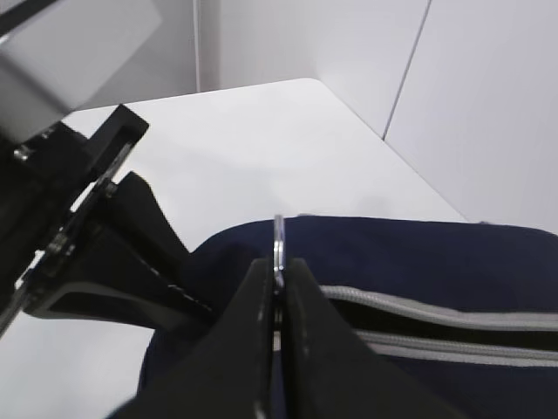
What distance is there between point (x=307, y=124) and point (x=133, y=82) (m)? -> The distance is about 0.664 m.
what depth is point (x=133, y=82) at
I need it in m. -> Roughly 1.159 m from the viewpoint.
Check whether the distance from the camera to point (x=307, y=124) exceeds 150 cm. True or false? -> false
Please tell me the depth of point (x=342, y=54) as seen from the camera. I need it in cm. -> Close to 67.8 cm.
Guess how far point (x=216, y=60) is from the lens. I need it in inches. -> Depth: 44.9 in.
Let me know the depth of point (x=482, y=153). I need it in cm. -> It's about 49.9 cm away.
